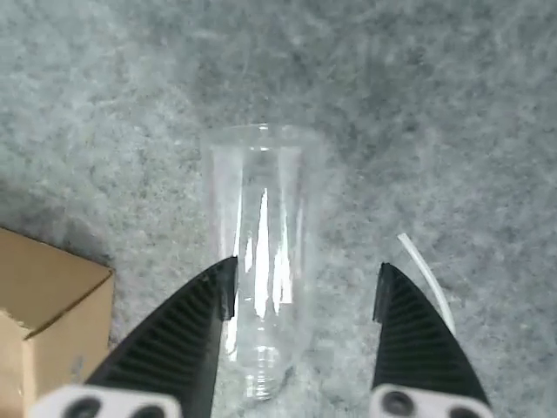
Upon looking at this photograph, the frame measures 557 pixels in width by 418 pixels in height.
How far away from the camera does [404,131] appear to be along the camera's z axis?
0.14 metres

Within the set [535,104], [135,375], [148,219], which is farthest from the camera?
[148,219]

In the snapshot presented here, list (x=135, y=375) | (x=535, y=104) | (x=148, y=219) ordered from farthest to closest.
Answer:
(x=148, y=219) > (x=535, y=104) > (x=135, y=375)

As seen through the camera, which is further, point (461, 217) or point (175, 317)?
point (461, 217)

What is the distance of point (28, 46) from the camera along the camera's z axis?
0.535 feet

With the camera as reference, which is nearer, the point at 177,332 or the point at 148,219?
the point at 177,332

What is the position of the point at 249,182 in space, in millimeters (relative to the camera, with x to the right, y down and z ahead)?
(-15, -12, 163)

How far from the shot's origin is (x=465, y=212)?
5.85 inches

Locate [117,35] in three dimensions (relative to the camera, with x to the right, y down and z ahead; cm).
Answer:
(-6.6, -6.8, 15.4)

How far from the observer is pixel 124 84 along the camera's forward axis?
0.16 meters

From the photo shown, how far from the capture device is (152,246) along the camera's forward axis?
187mm

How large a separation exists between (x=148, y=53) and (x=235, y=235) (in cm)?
8.1

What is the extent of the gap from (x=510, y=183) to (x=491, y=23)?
0.179ft

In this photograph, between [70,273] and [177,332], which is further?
[70,273]

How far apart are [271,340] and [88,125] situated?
128 millimetres

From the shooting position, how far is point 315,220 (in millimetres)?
163

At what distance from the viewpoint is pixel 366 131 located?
0.478ft

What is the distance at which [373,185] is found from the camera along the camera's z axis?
0.15 meters

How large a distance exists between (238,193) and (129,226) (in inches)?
2.31

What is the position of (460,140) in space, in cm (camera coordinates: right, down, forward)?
(6.2, -2.5, 14.0)

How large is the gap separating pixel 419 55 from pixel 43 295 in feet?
0.57

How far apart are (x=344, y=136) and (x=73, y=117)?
117 mm

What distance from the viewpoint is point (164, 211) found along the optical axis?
0.584ft
